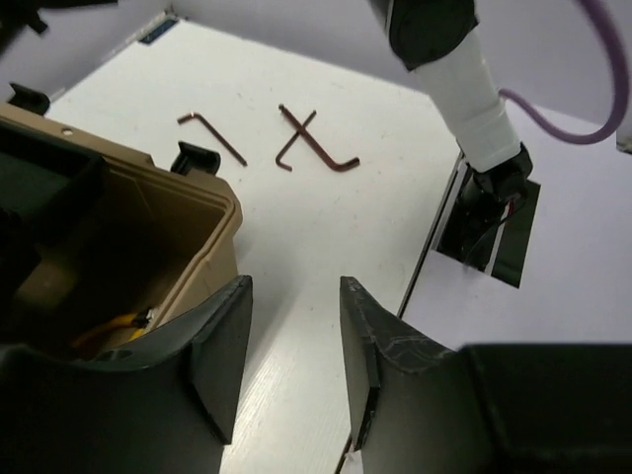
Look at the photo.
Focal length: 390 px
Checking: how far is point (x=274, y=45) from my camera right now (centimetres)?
87 centimetres
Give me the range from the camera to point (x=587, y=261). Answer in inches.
22 inches
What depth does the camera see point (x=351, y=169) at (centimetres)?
63 centimetres
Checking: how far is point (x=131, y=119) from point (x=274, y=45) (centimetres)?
37 centimetres
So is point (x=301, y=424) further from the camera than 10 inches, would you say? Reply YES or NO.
YES
